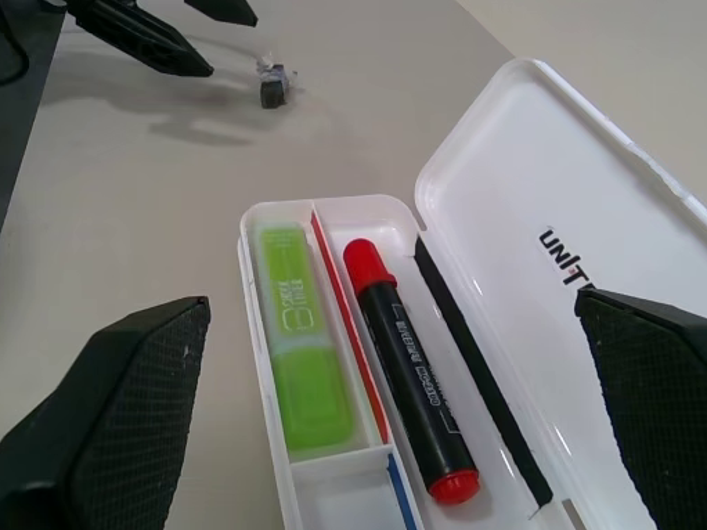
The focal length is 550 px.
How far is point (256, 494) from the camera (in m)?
0.190
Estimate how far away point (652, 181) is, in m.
0.192
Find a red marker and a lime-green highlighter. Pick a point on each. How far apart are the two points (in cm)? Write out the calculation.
Red marker: at (407, 366), depth ≈ 22.1 cm
Lime-green highlighter: at (303, 332), depth ≈ 22.2 cm
Gap in the image plane ≈ 4.4 cm
Depth gap = 22.2 − 22.1 = 0.1 cm
Straight-line distance = √(gap in the image plane² + depth gap²) = √(4.4² + 0.1²) = 4.4 cm
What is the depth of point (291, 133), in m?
0.358
